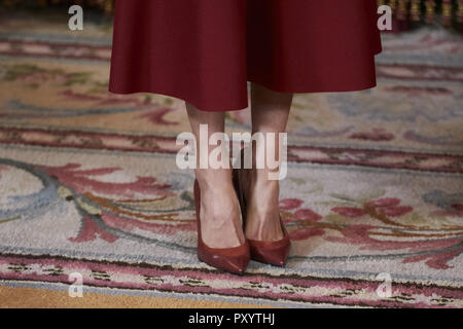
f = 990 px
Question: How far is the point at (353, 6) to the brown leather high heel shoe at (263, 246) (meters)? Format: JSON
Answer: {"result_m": 0.46}

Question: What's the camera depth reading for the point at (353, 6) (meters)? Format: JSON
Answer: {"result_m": 1.62}

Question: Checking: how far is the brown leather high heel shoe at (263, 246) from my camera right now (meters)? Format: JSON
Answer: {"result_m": 1.78}

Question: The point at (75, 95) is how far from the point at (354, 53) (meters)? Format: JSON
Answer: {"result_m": 1.18}

